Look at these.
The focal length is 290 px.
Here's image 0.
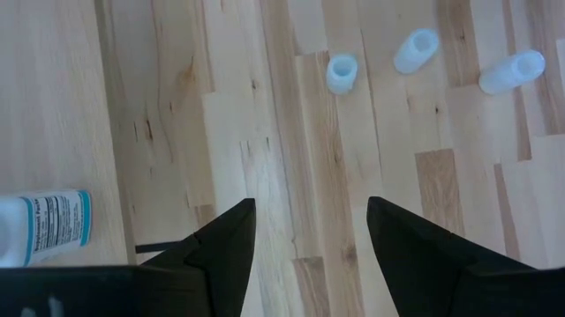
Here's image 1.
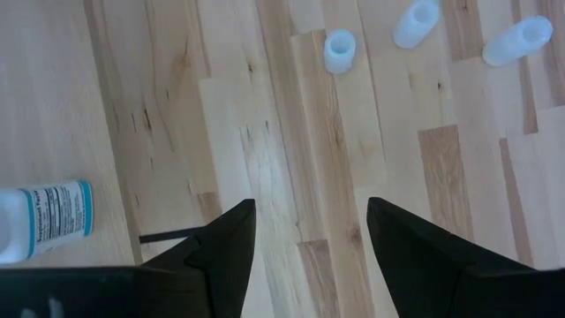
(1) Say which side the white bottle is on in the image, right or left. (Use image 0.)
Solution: left
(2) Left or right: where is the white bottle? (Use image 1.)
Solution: left
